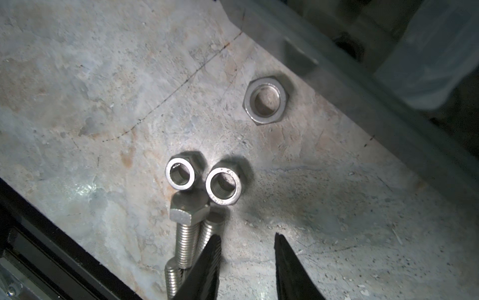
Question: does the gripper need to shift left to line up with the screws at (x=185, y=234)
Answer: Yes

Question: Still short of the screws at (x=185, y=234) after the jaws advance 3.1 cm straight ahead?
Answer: No

